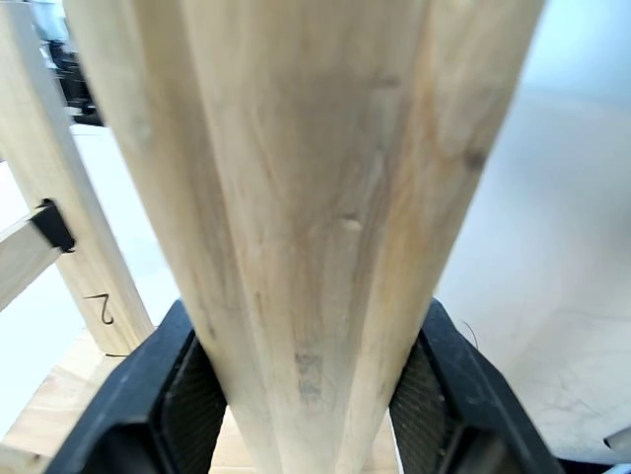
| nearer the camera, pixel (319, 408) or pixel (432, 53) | pixel (432, 53) |
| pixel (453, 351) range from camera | 59 mm |
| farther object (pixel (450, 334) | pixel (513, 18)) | pixel (450, 334) |
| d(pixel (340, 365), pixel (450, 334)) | 24 mm |
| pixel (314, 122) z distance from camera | 47 mm |
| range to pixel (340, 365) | 66 mm |
